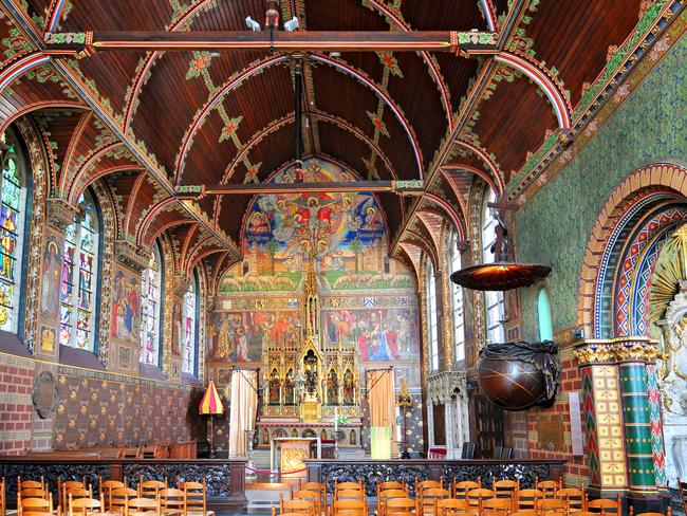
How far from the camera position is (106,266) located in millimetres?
17719

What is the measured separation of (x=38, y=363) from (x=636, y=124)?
12.0m

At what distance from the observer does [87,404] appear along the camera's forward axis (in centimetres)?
1611

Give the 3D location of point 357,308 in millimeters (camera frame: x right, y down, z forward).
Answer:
(540, 1898, 25844)

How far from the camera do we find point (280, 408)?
76.8ft

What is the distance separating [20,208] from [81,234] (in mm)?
2728

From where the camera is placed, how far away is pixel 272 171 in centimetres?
2697

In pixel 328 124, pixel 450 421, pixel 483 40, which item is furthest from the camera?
pixel 328 124

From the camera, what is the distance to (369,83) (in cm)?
1867

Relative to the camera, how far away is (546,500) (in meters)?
8.11

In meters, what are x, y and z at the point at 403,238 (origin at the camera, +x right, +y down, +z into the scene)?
(2.09, -0.68, 23.88)

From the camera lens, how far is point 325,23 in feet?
58.9

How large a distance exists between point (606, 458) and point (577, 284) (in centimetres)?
273

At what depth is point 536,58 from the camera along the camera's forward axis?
11414mm

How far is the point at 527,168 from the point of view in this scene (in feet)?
43.6

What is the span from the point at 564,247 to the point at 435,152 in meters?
5.88

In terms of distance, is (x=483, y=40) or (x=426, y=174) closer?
(x=483, y=40)

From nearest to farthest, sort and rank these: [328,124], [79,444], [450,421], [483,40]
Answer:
[483,40], [79,444], [450,421], [328,124]

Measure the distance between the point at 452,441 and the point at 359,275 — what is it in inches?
329

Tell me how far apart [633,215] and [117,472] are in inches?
373

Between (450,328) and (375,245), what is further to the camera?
(375,245)

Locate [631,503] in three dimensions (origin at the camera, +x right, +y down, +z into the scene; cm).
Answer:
(430, 367, 1020)
